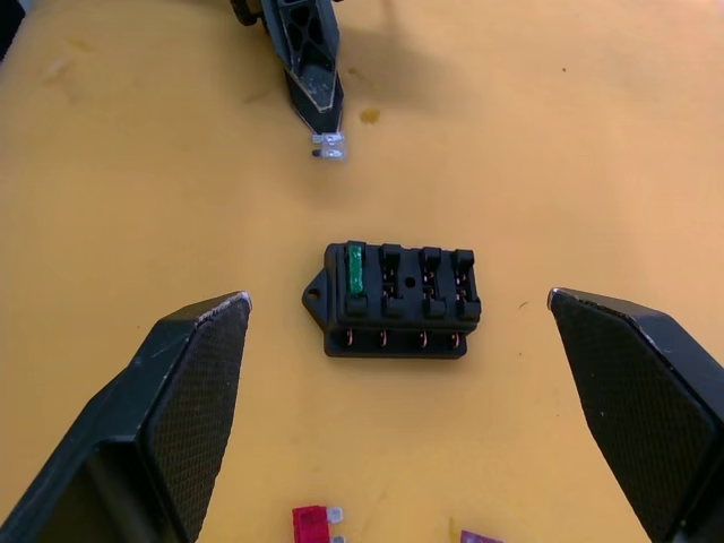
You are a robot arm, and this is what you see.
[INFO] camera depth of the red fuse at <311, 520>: 16 centimetres
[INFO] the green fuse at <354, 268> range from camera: 18 centimetres
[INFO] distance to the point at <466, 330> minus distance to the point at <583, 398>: 10 centimetres
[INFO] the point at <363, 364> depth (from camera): 20 centimetres
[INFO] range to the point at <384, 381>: 20 centimetres
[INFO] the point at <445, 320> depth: 19 centimetres
